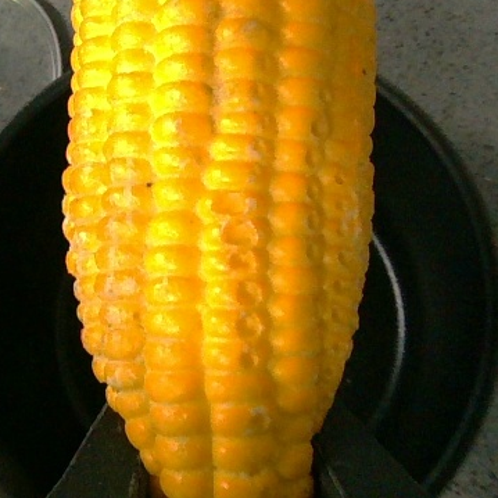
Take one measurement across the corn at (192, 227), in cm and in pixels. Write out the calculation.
True size ~ 4.5 cm
Endpoints: (62, 226), (370, 230)
Size in the image = sqrt((370 - 62)**2 + (230 - 226)**2) = 308 px
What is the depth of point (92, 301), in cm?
7.8
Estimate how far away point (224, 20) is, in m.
0.072
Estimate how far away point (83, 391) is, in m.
0.233
